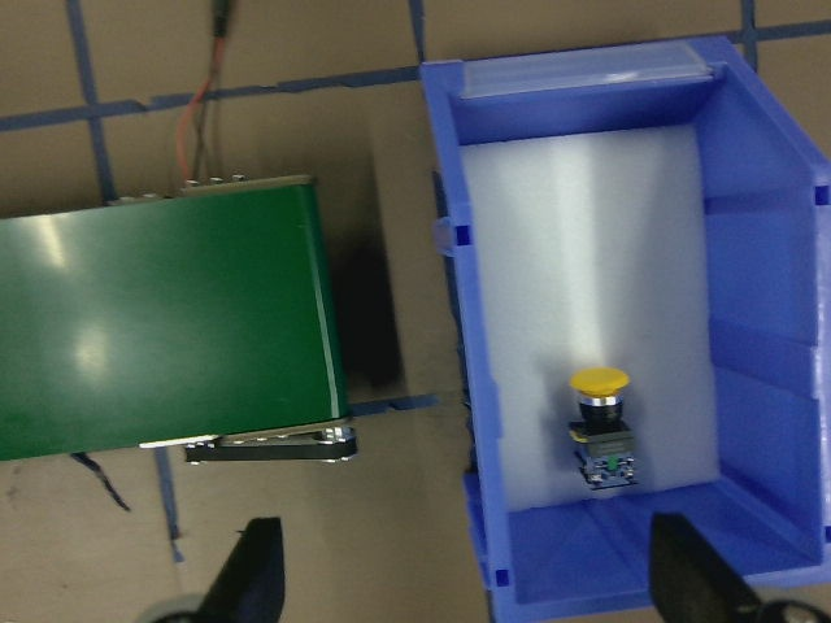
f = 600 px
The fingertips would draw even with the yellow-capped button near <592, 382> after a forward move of 24.6 centimetres.
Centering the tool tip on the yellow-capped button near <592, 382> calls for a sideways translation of 10.5 centimetres right.
